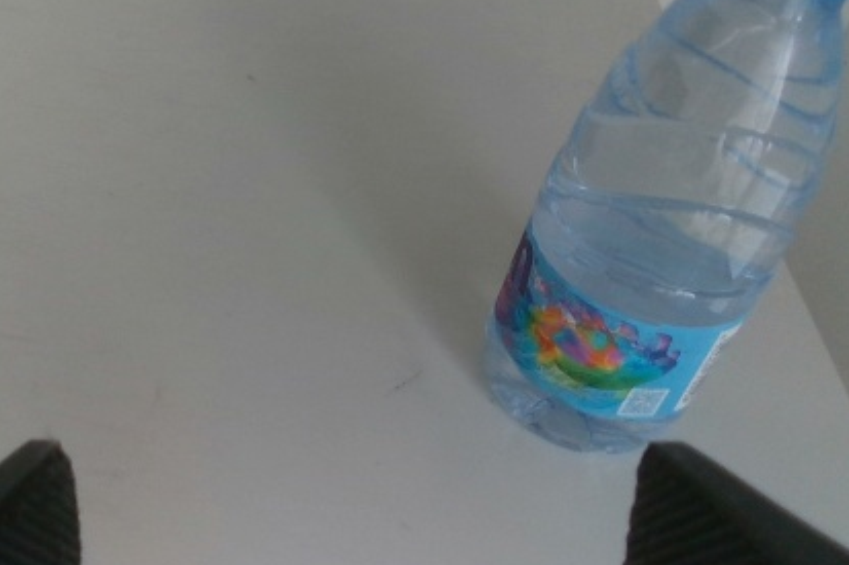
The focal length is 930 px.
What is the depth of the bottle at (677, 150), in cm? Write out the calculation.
True size ≈ 5.8 cm
Edge pixels: (588, 104), (799, 215)
Size in pixels = sqrt((799 - 588)^2 + (215 - 104)^2) = 238 px
Depth = focal length * true size / size in pixels = 930 * 5.8 / 238 = 22.7 cm
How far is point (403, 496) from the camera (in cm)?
26.7
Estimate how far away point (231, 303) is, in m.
0.312
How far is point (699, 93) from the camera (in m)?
0.222
